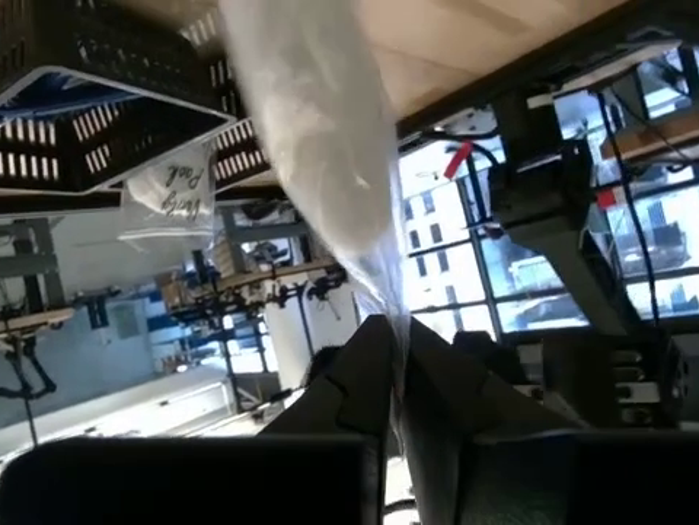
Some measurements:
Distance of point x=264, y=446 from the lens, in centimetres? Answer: 3.5 cm
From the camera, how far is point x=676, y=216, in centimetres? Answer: 348.1 cm
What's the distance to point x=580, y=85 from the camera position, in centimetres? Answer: 50.3 cm
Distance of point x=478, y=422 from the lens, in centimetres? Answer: 6.1 cm
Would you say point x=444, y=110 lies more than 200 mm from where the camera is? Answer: Yes
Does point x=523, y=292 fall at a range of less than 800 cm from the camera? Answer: Yes
